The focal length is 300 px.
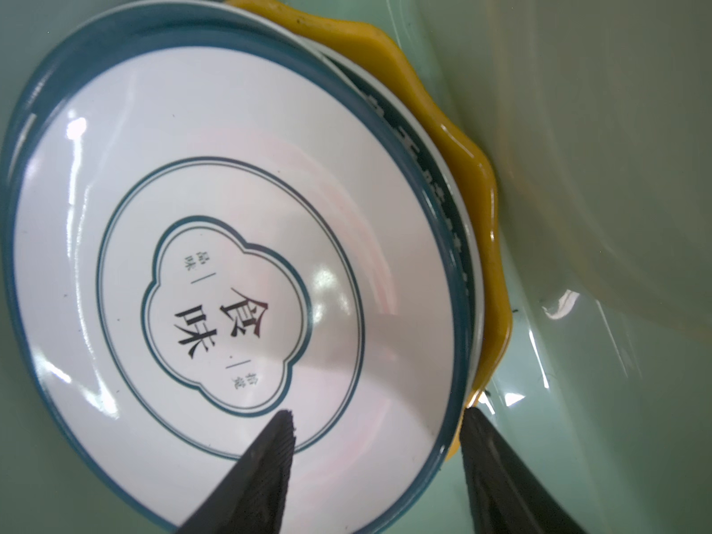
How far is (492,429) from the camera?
0.078m

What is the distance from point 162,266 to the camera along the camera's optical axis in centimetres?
12.3

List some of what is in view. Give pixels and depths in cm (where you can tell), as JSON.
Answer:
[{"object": "white plate", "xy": [222, 277], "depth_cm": 11.8}, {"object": "yellow plate", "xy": [477, 184]}, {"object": "dark-rimmed plate", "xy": [444, 208]}]

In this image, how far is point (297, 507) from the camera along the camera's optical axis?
0.124 meters

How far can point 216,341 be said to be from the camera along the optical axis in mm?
125

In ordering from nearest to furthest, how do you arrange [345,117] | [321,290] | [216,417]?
1. [345,117]
2. [321,290]
3. [216,417]

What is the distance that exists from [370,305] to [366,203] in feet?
0.106

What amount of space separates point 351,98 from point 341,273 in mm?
51

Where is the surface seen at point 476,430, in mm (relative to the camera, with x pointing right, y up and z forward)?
(32, -40, 78)

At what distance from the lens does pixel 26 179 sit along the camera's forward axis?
0.117m

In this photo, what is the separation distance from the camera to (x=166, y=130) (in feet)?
0.346

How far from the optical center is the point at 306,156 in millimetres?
94

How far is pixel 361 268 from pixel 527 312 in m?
0.076

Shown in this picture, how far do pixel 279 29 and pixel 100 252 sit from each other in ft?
0.353

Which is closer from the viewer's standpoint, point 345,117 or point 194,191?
point 345,117

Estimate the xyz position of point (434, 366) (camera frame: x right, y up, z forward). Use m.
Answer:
(0.026, -0.030, 0.096)

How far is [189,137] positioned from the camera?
0.342ft

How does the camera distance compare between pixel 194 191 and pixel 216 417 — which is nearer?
pixel 194 191
